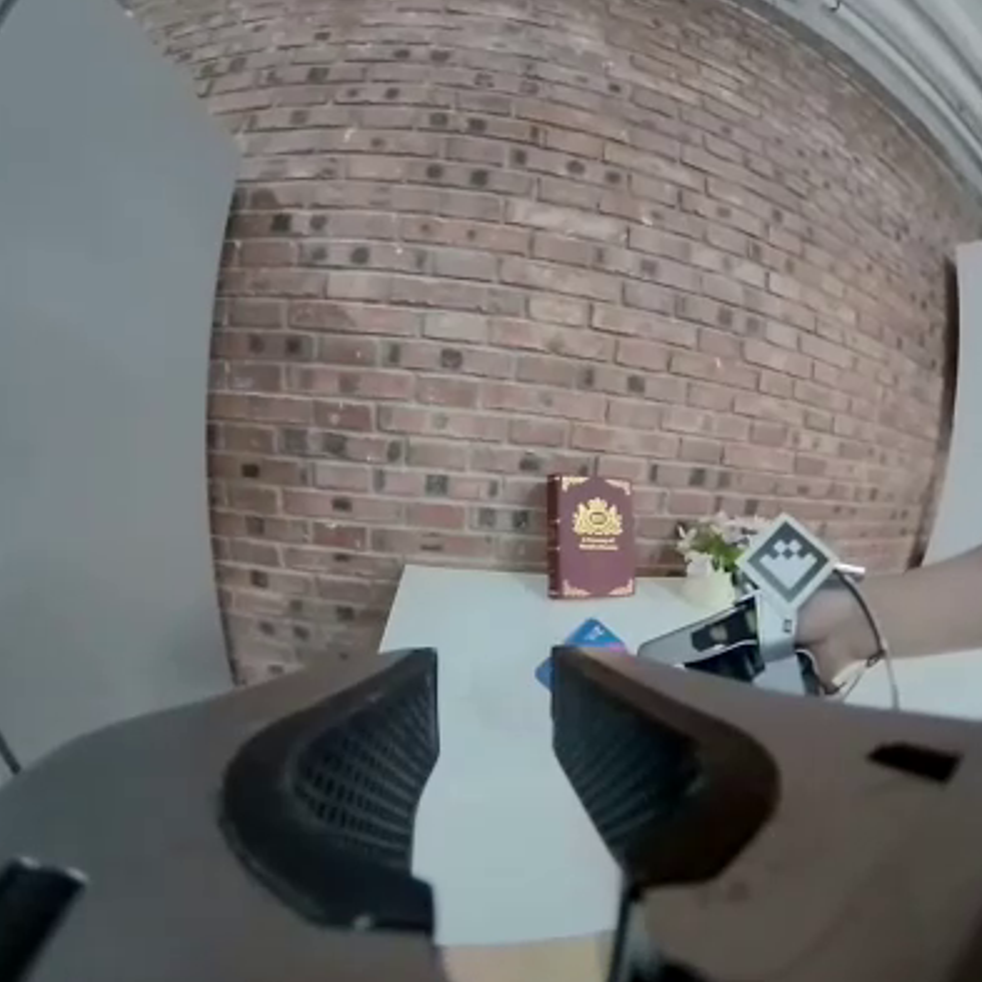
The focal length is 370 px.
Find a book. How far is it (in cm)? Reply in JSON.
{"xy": [588, 508], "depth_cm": 66.5}
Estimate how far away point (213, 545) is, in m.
0.674
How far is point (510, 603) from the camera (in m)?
0.620
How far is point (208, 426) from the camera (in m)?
0.637
